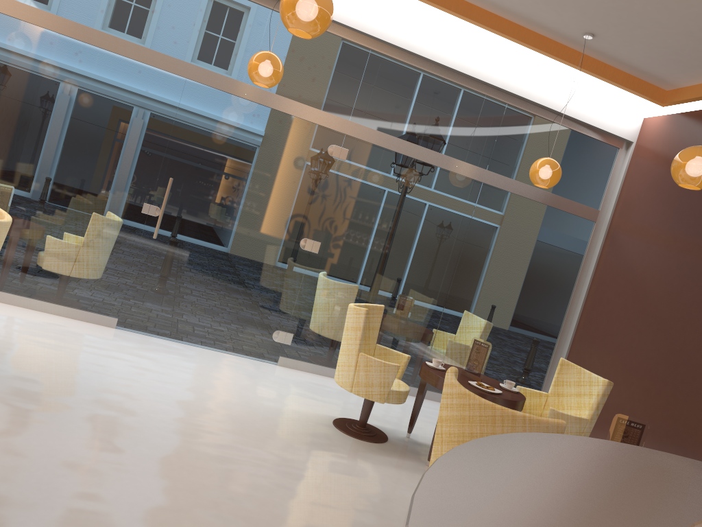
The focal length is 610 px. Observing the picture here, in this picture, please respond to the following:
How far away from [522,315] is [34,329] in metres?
5.04

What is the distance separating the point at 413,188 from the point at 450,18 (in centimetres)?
173

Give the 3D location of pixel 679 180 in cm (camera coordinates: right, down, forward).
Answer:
(222, -56, 410)

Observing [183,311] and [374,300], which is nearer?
[183,311]

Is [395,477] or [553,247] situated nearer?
[395,477]

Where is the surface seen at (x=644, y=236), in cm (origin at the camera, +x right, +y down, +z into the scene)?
(315, -29, 654)

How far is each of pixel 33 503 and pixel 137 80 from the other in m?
4.12

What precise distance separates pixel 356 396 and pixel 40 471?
137 inches

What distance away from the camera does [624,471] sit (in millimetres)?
1760

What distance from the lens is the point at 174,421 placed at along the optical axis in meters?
4.05

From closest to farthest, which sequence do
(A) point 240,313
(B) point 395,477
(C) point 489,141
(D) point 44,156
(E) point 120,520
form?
(E) point 120,520
(B) point 395,477
(D) point 44,156
(A) point 240,313
(C) point 489,141

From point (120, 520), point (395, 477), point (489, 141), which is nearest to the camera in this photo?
point (120, 520)

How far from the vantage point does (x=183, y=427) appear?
4.00 m

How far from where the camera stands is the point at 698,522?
149 cm

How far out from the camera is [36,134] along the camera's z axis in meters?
5.51

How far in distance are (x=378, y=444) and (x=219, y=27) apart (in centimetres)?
409

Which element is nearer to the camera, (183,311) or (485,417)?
(485,417)

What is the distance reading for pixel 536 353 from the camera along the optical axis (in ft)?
23.5

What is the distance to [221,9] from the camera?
19.0 ft

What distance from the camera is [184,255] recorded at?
5977mm

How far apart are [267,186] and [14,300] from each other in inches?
101

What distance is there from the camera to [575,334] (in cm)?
715

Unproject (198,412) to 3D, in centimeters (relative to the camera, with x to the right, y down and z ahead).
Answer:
(-109, 106, 434)
